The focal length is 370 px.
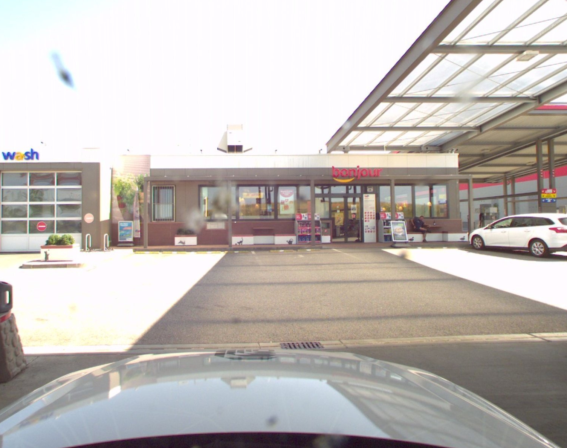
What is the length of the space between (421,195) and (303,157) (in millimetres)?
12793

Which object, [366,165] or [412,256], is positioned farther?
[366,165]

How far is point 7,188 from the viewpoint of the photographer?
1440 centimetres

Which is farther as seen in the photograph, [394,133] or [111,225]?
[394,133]

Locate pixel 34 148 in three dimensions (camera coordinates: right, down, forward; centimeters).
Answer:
(-1060, -314, 1424)

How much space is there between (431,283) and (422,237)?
34.5 feet

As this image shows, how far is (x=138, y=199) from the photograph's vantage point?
16535 millimetres

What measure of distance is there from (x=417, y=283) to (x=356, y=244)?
8990 millimetres

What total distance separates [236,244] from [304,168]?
4995mm

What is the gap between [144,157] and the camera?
16.7 metres

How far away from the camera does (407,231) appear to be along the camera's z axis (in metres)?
16.9

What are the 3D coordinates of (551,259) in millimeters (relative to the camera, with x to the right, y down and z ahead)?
(8433, 1106, 12853)

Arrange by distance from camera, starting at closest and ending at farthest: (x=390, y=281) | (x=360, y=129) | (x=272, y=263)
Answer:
(x=390, y=281) < (x=272, y=263) < (x=360, y=129)

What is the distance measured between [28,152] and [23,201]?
454cm

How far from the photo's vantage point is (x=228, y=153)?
56.9 feet

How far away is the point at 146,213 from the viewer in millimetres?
15289

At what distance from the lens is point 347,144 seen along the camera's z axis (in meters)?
18.3

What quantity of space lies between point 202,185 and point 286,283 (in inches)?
403

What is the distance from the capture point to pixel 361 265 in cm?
1134

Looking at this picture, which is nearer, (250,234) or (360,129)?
(360,129)

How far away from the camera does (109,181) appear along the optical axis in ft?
53.5

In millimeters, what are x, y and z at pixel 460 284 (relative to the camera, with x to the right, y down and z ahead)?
(3724, 1267, 8407)

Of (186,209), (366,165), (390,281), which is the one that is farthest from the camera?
(366,165)
